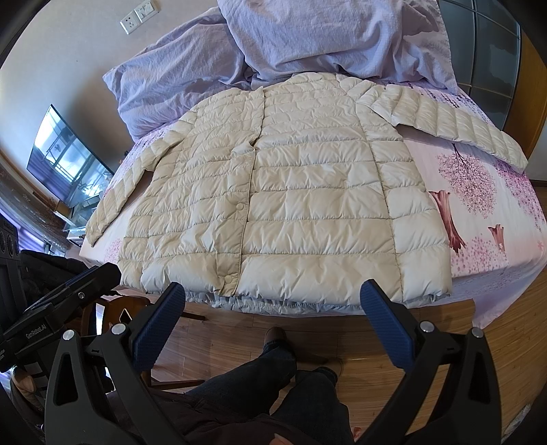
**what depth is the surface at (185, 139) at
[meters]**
0.467

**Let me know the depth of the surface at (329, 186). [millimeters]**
273

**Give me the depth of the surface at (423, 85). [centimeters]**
37.4

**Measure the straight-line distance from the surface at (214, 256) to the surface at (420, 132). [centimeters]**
41.4

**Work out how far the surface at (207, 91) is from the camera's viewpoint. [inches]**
21.6

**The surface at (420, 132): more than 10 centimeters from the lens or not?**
yes

